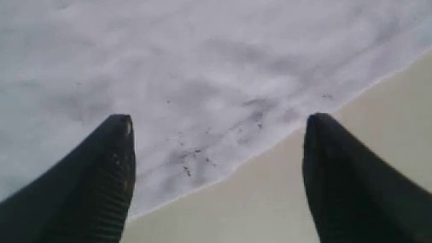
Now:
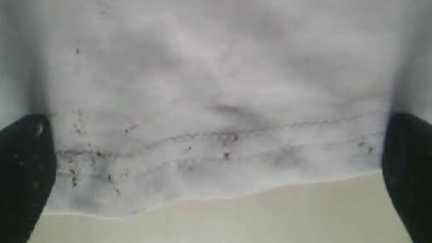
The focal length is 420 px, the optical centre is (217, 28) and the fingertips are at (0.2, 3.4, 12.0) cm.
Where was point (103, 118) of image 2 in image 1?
[193, 130]
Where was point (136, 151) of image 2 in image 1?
[215, 141]
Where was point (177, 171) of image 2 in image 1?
[239, 145]
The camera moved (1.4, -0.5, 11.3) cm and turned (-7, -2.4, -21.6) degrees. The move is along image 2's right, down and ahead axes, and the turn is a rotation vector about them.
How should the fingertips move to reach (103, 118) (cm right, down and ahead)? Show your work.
Match in image 1: (193, 130)
Lens distortion: small
With the camera's turn undone = (193, 130) rotated by (7, 2.4, 21.6) degrees = (185, 66)
Parallax in x = 185 − 103 = 82 px
Pixels from centre = 185 − 217 = -32 px
Depth = (focal length × move right − pixels from centre × move ahead) ÷ parallax = (420 × 1.4 − (-32) × 11.3) ÷ 82 = (588 − (-361.6)) ÷ 82 = 949.6 ÷ 82 = 11.6 cm
Right of the camera = (x − centre x) × depth ÷ focal length = (103 − 217) × 11.6 ÷ 420 = -3.1 cm
Down from the camera = (y − centre y) × depth ÷ focal length = (118 − 28) × 11.6 ÷ 420 = 2.5 cm
From the fingertips = (right, down, depth) − fingertips = (-3.1, 2.5, 11.6) − (0.2, 3.4, 12.0) = (-3.3, -0.9, -0.4) cm
If I closed now, would that point be between the fingertips? maybe
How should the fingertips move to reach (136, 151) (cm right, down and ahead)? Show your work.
Match in image 1: (215, 141)
Lens distortion: small
With the camera's turn undone = (215, 141) rotated by (7, 2.4, 21.6) degrees = (201, 83)
Parallax in y = 83 − 151 = -68 px
Pixels from centre = 83 − 28 = 55 px
Depth = (focal length × move down − pixels from centre × move ahead) ÷ parallax = (420 × (-0.5) − 55 × 11.3) ÷ (-68) = (-210 − 621.5) ÷ (-68) = -831.5 ÷ (-68) = 12.2 cm
Right of the camera = (x − centre x) × depth ÷ focal length = (136 − 217) × 12.2 ÷ 420 = -2.4 cm
Down from the camera = (y − centre y) × depth ÷ focal length = (151 − 28) × 12.2 ÷ 420 = 3.6 cm
From the fingertips = (right, down, depth) − fingertips = (-2.4, 3.6, 12.2) − (0.2, 3.4, 12.0) = (-2.6, 0.2, 0.2) cm
If I closed now, would that point be between the fingertips? maybe
